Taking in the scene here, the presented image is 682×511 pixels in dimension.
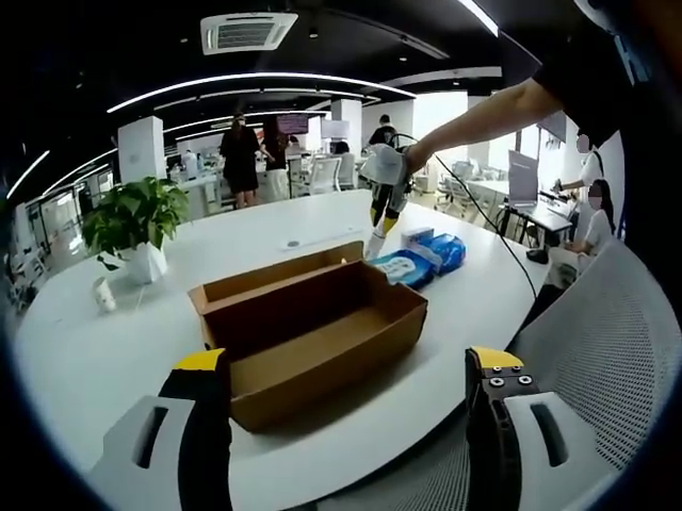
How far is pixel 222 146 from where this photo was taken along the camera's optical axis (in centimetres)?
227.6

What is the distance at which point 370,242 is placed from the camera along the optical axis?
0.536m

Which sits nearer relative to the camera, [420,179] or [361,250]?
[361,250]

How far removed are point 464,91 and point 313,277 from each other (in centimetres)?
581.8

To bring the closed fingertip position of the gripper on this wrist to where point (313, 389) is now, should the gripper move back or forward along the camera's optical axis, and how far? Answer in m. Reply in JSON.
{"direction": "forward", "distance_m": 0.097}

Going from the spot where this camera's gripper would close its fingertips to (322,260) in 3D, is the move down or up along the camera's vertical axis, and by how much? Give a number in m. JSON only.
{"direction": "up", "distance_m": 0.035}

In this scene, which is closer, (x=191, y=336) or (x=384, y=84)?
(x=191, y=336)

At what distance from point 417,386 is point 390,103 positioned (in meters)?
7.077

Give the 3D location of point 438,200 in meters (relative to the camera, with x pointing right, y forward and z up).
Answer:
(1.793, 4.194, 1.068)

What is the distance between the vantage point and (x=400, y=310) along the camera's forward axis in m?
0.352

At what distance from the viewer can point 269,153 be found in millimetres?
2676

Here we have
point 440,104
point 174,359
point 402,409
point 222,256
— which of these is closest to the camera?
point 402,409

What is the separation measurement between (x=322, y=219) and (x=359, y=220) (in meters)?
0.147

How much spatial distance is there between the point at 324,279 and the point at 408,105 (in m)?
6.488

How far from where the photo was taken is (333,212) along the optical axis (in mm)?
969

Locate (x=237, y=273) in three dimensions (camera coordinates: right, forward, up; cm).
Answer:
(-29.1, 53.4, -5.0)

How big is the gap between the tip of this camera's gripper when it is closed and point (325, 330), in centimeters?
26.2

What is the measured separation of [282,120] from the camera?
2953 mm

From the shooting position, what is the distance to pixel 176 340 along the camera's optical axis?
0.314m

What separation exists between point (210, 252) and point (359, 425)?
0.662m

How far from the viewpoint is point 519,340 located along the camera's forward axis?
1.012ft

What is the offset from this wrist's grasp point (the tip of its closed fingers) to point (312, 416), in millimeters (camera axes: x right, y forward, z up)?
(-44, 106, -158)

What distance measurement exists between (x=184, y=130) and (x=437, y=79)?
6865mm

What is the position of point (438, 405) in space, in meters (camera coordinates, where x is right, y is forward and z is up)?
(0.121, 0.237, -0.204)

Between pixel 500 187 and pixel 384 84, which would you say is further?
pixel 384 84

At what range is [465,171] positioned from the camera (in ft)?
12.434

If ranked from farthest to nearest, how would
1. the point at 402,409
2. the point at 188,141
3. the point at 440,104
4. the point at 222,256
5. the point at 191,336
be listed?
the point at 188,141 → the point at 440,104 → the point at 222,256 → the point at 191,336 → the point at 402,409
